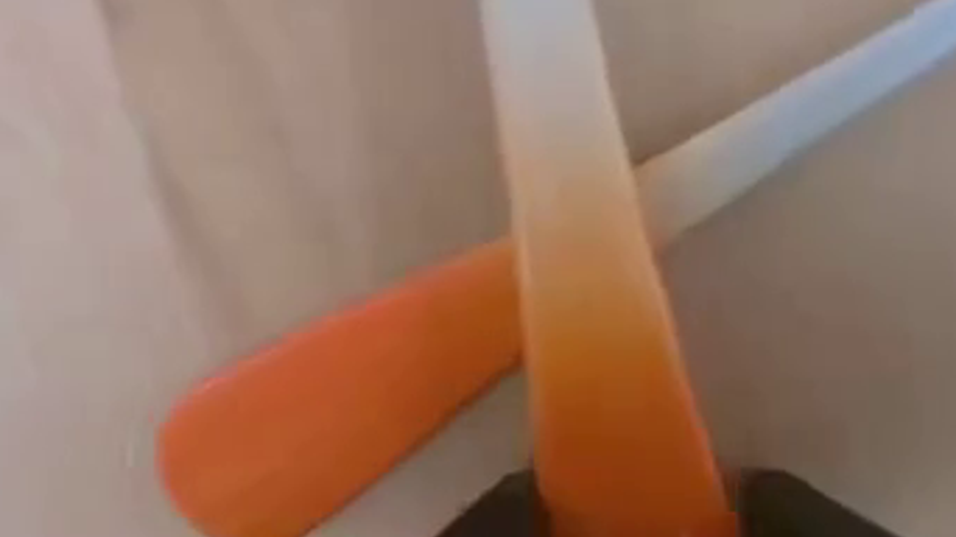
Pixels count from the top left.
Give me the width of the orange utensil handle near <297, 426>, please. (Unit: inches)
Somewhere near 0.7 inches.
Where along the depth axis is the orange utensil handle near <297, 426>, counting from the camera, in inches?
About 3.8 inches.
